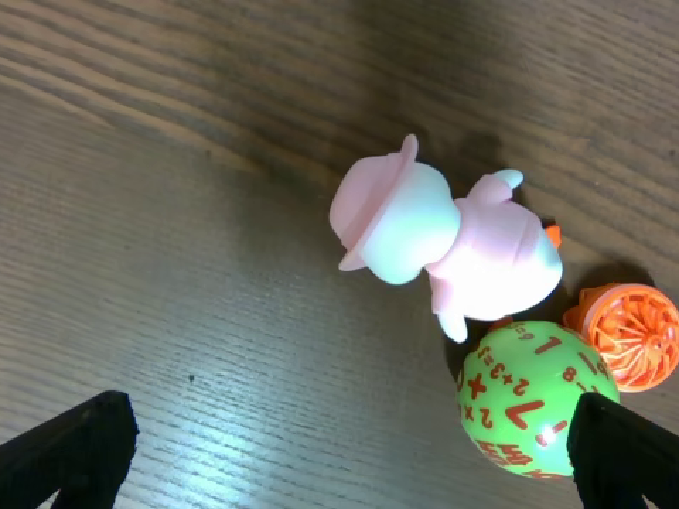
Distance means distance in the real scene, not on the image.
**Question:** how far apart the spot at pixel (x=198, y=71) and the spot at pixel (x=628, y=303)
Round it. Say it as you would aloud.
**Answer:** twenty-three centimetres

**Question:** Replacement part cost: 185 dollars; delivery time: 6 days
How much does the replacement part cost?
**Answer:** 185 dollars

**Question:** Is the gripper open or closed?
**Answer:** Open

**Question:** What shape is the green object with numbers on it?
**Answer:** Round, like a ball

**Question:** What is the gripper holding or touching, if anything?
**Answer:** Nothing is clearly held; one finger overlaps the green ball

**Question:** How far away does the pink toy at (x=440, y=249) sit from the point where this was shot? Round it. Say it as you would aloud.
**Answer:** nineteen centimetres

